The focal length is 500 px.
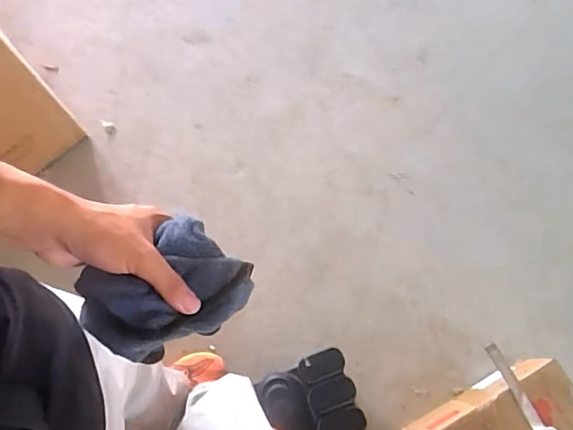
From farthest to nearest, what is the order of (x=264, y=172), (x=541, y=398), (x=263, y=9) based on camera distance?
(x=263, y=9) > (x=264, y=172) > (x=541, y=398)

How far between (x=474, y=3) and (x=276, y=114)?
2.819 ft

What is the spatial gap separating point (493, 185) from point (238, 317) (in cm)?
88.7

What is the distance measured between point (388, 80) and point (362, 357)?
0.905 meters

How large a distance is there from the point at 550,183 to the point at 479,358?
606mm

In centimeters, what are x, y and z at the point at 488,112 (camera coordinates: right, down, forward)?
(65.7, -33.6, 163.5)

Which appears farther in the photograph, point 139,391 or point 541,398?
point 541,398

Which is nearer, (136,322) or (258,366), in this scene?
(136,322)

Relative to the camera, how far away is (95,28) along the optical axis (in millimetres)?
1703

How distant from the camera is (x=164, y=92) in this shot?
161.1 cm

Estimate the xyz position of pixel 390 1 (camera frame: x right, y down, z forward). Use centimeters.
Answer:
(37.3, -76.4, 179.1)

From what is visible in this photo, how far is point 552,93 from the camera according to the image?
163.5 centimetres

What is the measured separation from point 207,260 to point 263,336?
0.995 m

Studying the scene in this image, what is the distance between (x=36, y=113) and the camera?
3.892ft

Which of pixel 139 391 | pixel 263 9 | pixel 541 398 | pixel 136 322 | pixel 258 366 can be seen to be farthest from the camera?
pixel 263 9

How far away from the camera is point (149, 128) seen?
61.90 inches

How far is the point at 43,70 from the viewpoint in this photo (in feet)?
5.354

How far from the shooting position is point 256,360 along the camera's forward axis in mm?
1347

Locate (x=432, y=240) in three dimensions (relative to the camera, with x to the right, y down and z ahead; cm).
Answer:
(44.0, 7.7, 151.5)

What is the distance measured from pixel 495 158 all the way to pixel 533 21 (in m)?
0.562

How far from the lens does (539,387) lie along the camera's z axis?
114.3 centimetres

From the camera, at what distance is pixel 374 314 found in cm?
139.6

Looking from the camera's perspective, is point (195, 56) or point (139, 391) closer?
point (139, 391)
